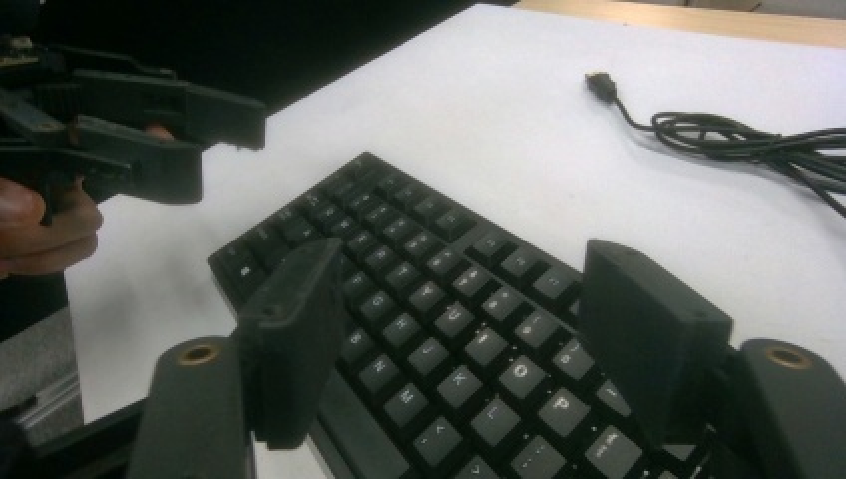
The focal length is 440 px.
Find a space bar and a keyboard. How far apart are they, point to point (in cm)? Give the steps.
Space bar: at (366, 446), depth ≈ 15.8 cm
Keyboard: at (471, 394), depth ≈ 16.0 cm
Difference across the image ≈ 4.3 cm
Depth difference = 16.0 - 15.8 = 0.2 cm
Total distance = sqrt(difference across the image^2 + depth difference^2) = sqrt(4.3^2 + 0.2^2) = 4.3 cm
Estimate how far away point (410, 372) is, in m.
0.177
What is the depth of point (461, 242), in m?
0.220
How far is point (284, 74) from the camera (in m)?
0.473
